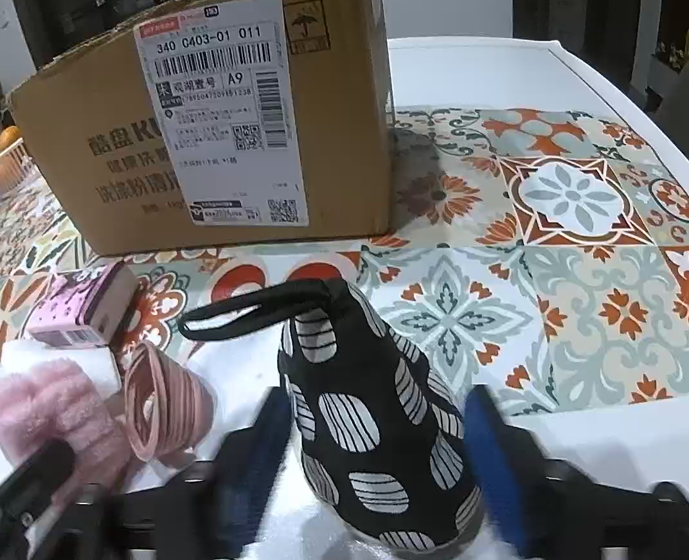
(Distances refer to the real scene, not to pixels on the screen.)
How much distance lies between pixel (x=335, y=492) and pixel (x=362, y=9), point to point? Roughly is fine.
Around 17 cm, point to point.
So how far away from us is pixel (x=335, y=492) in this picture? Roughly is fine.
Roughly 11 cm.
How far does the camera sit from pixel (x=362, y=9)? Roughly is fine.
About 13 cm from the camera.
What's the distance from my viewpoint to pixel (x=117, y=141)? Roughly is fine.
Close to 19 cm.
Tell me the distance from the camera to pixel (x=178, y=150). Roughly is fine.
Its depth is about 19 cm.
Of the two, pixel (x=89, y=199) and pixel (x=379, y=507), which one is farther back?
My answer is pixel (x=89, y=199).
Please report the distance between the lens and pixel (x=506, y=449). Roughly is fine.
Roughly 8 cm from the viewpoint.
Give an estimate of the distance between pixel (x=89, y=199) and pixel (x=117, y=141). Roughly is fine.
That's roughly 6 cm.
